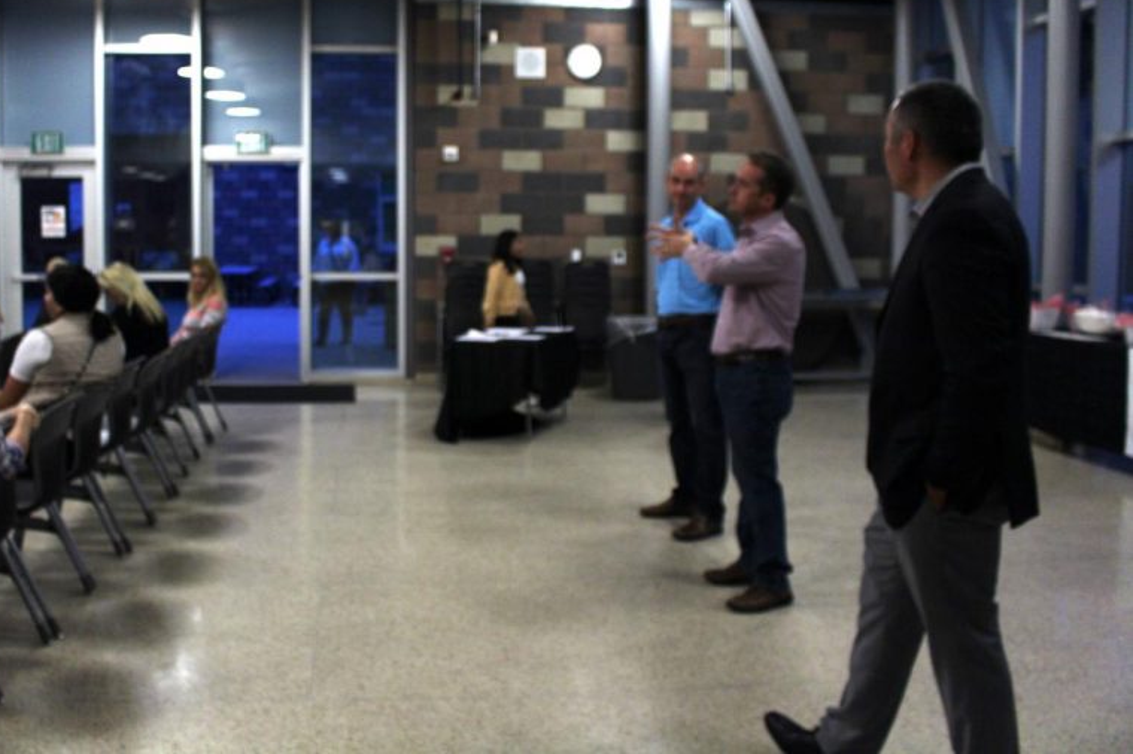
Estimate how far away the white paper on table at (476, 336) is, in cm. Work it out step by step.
Edges: (456, 336), (499, 336)
Physical span: about 28.9 cm
Span in pixels = 499 - 456 = 43 px
Focal length: about 1140 px
Depth = focal length * physical span / span in pixels = 1140 * 28.9 / 43 = 766.2 cm
